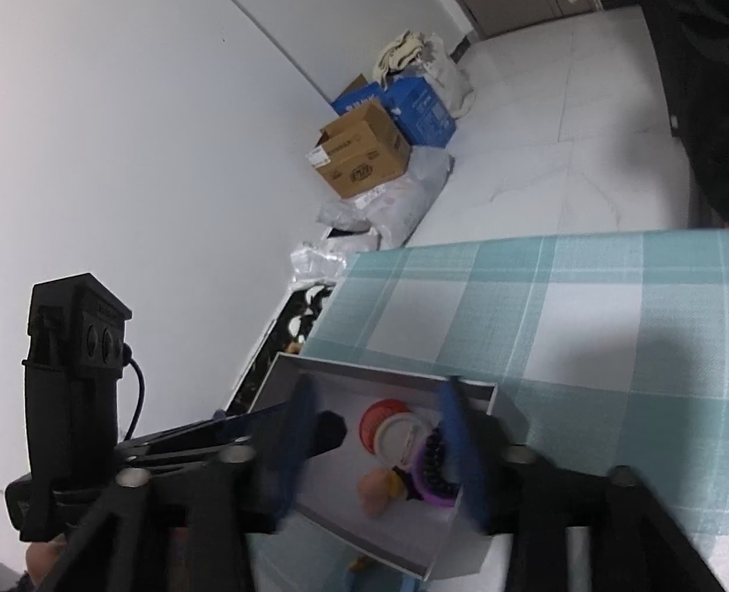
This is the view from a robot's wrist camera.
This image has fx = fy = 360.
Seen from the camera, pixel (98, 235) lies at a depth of 776mm.
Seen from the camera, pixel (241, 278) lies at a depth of 1085mm.
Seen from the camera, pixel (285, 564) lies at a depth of 221mm.
